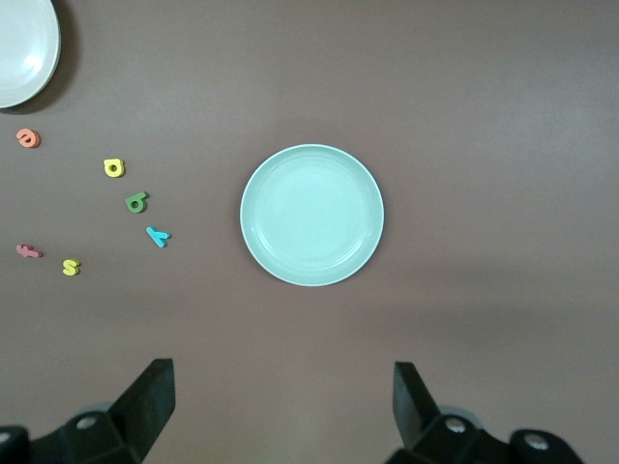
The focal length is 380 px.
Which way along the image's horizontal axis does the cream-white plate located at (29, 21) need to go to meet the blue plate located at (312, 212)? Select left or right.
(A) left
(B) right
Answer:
B
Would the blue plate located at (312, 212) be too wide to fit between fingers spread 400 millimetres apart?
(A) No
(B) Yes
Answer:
A
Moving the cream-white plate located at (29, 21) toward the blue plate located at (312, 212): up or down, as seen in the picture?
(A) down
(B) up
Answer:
A
